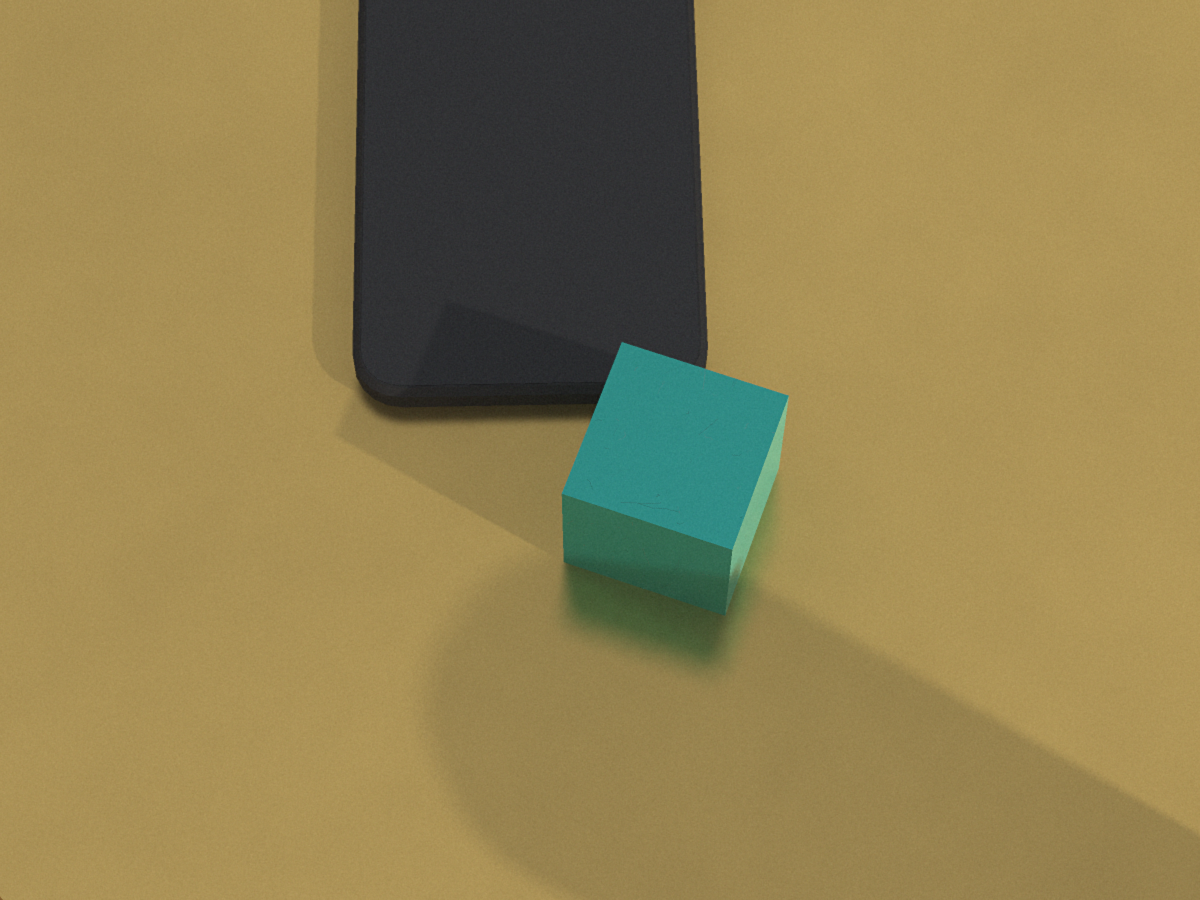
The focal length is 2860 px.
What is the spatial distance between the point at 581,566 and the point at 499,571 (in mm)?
17

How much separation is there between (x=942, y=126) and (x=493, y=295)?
0.367 feet

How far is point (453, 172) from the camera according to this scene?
63.4 cm

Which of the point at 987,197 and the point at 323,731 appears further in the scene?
the point at 987,197

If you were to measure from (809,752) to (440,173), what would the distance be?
0.154 meters

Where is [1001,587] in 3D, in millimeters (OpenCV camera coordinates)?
(84, 29, 601)

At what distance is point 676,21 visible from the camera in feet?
2.133

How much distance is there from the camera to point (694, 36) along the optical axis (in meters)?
0.650

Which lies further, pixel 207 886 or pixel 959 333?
pixel 959 333

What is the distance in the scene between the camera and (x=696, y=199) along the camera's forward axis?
63.1 cm

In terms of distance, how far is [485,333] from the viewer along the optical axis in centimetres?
61.7

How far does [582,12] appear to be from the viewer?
0.651 meters

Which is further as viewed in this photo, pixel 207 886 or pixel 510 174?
pixel 510 174

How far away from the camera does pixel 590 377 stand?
613mm

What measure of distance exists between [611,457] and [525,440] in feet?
0.149

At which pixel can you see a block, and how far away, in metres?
(672, 478), 0.572 metres

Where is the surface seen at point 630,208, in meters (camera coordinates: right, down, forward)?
(0.007, -0.053, 0.630)

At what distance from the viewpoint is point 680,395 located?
1.903ft
